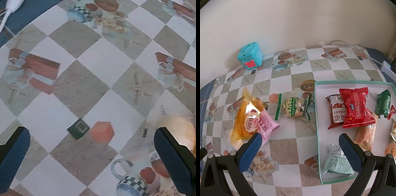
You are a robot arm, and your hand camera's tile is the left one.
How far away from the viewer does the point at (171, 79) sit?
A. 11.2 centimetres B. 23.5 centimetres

B. 23.5 centimetres

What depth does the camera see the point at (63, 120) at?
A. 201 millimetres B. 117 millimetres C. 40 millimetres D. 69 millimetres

A. 201 millimetres

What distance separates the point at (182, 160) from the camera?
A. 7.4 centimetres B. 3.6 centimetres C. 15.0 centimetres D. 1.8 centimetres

A. 7.4 centimetres

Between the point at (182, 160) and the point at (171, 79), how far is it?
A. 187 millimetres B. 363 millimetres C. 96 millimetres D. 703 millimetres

A. 187 millimetres

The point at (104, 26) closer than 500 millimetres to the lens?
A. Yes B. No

A. Yes

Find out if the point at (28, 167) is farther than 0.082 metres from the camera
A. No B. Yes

B. Yes

